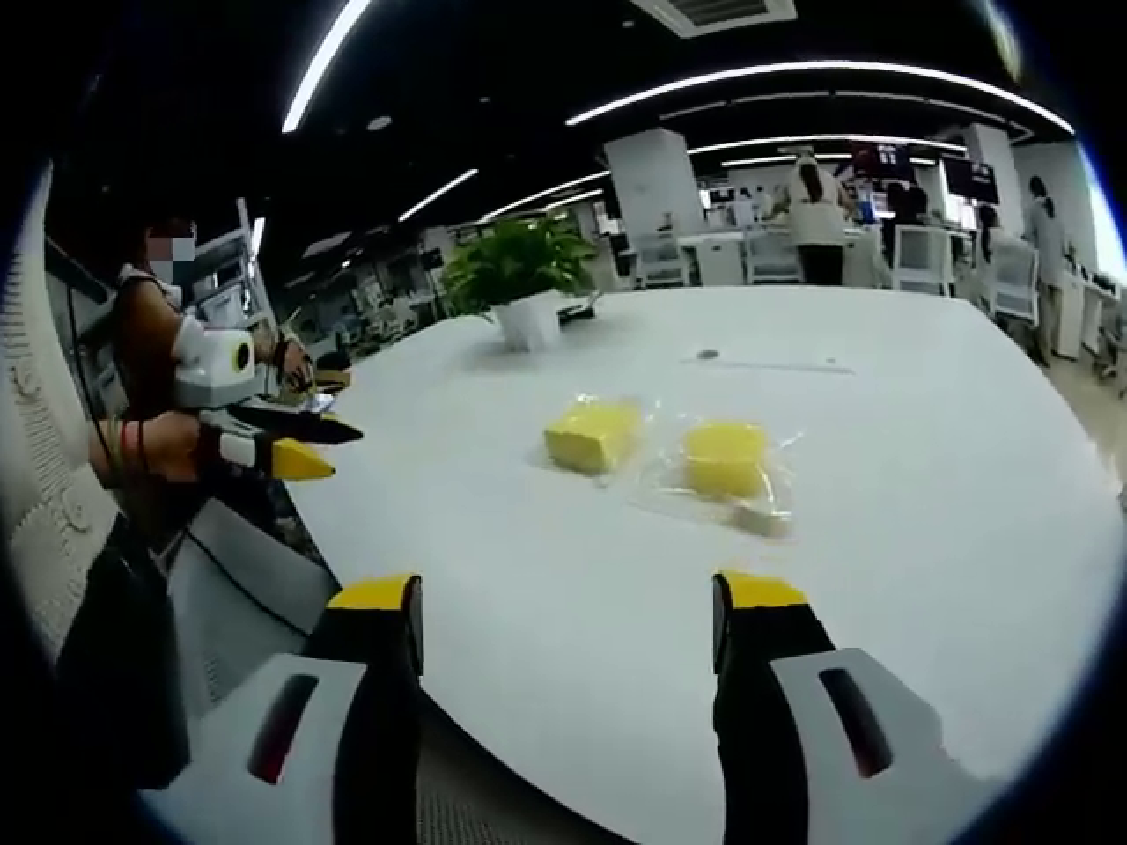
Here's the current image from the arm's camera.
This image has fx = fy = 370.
Before the grasp: does the yellow silicone block at pixel (592, 439) fit within a 6 cm grip aperture? Answer in JSON.
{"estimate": false}

Out of the yellow silicone block at pixel (592, 439) and the potted plant, which is closer in? Answer in JSON.
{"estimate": "yellow silicone block"}

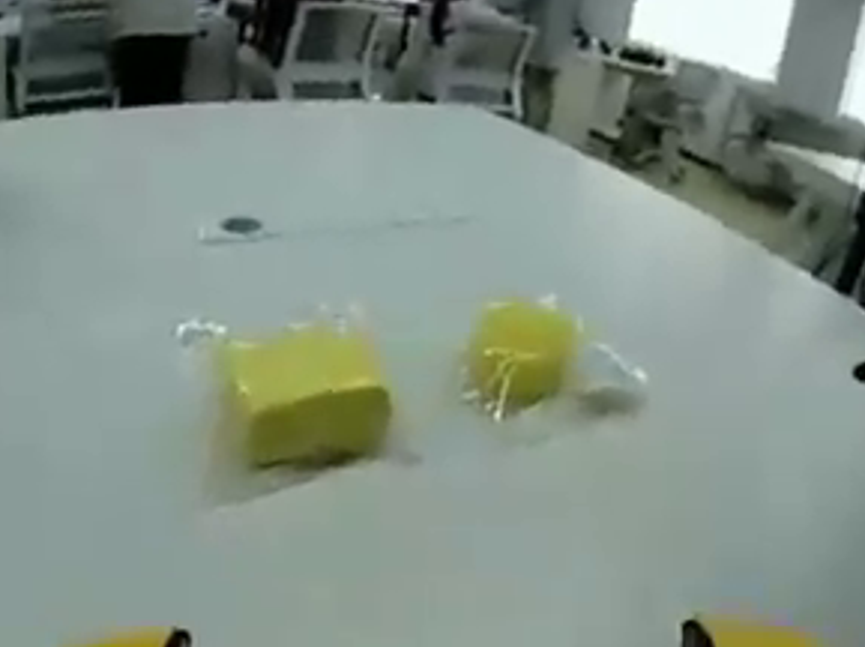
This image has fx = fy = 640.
Before the grasp: does the square yellow block at pixel (303, 390) fit within a 18 cm grip aperture? Answer in JSON.
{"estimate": true}

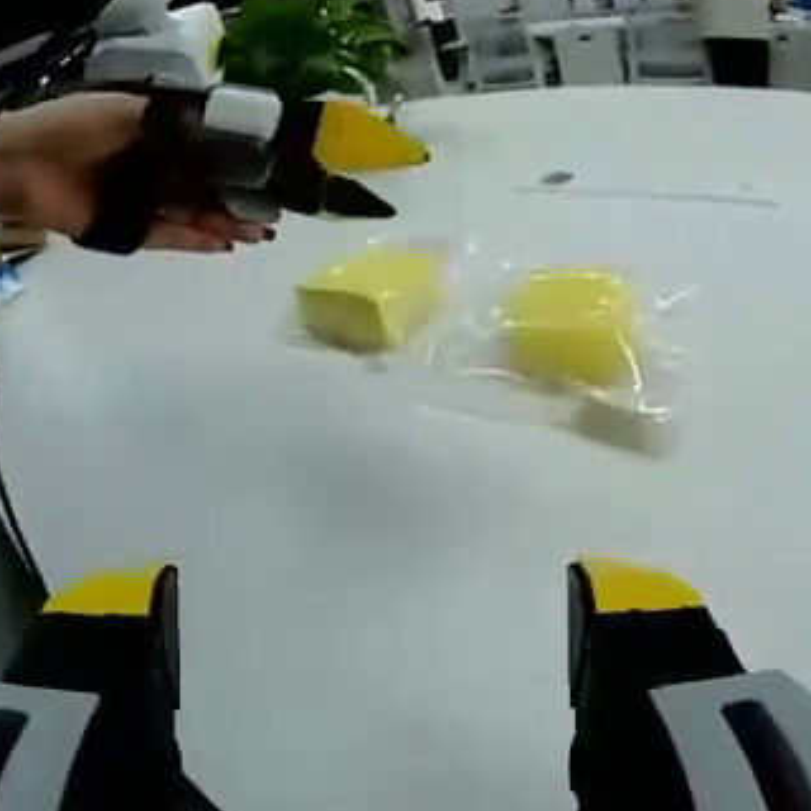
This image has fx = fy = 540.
Before the grasp: does the squarish yellow silicone block at pixel (371, 300) fit within a 7.6 cm grip aperture? Answer in JSON.
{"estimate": false}

